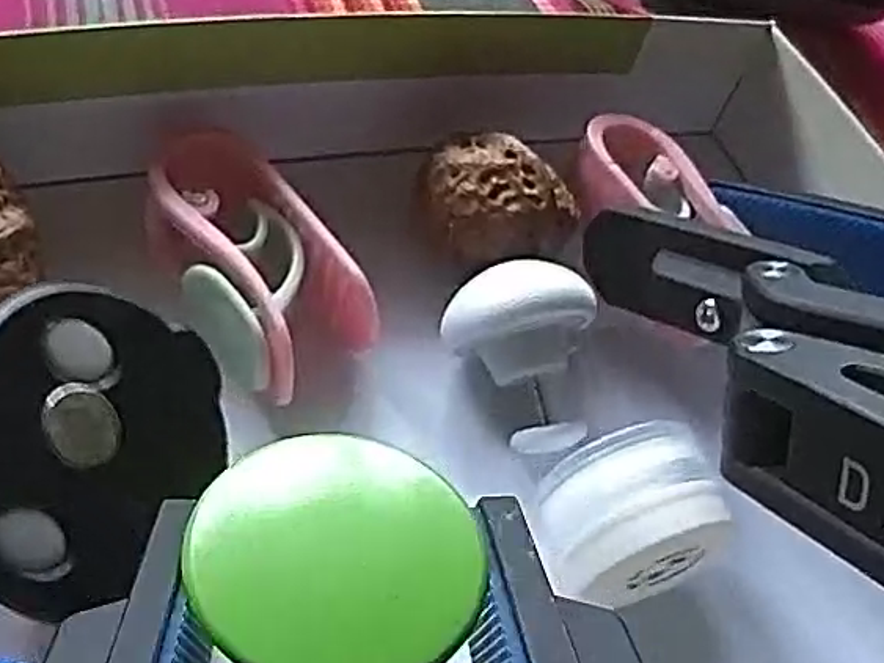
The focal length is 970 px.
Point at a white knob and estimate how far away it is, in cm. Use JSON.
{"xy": [520, 321], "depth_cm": 14.9}
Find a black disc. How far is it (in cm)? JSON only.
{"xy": [80, 448], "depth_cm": 11.9}
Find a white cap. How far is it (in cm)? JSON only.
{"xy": [638, 511], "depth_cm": 12.2}
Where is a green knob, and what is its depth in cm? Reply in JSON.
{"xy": [332, 566], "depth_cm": 9.9}
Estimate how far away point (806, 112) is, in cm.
19.6
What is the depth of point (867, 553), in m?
0.088
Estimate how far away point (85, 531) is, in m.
0.119
